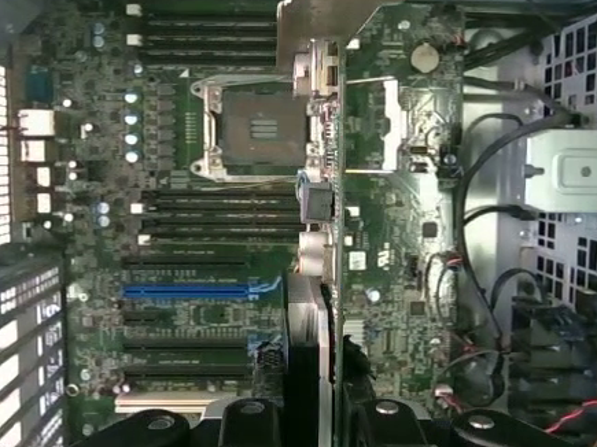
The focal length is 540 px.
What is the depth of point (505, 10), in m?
0.391
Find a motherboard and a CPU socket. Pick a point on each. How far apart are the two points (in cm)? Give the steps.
Motherboard: pixel (176, 154), depth ≈ 38.2 cm
CPU socket: pixel (255, 124), depth ≈ 38.2 cm
Difference across the image ≈ 6.0 cm
Depth difference = 38.2 - 38.2 = 0.0 cm
Total distance = √(difference across the image² + depth difference²) = √(6.0² + 0.0²) = 6.0 cm
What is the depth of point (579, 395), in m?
0.329
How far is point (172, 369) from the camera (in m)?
0.393
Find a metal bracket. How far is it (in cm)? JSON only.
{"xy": [579, 170], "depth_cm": 31.3}
